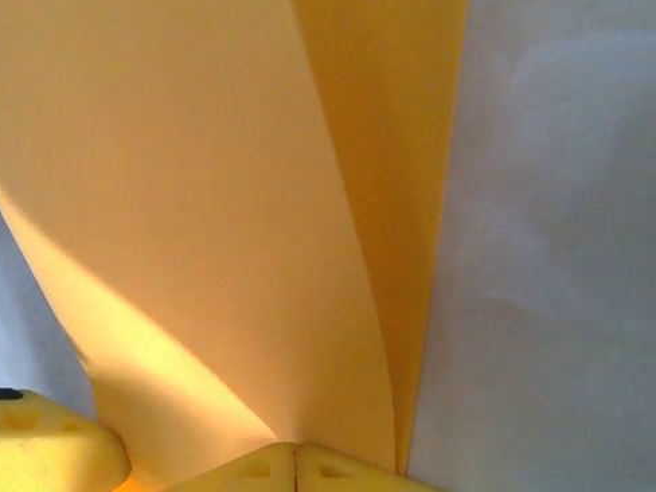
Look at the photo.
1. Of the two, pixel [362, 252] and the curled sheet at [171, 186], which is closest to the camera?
pixel [362, 252]
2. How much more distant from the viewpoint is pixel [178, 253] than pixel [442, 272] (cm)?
3.0
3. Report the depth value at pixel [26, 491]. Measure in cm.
12.7
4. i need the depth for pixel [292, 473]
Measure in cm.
7.6
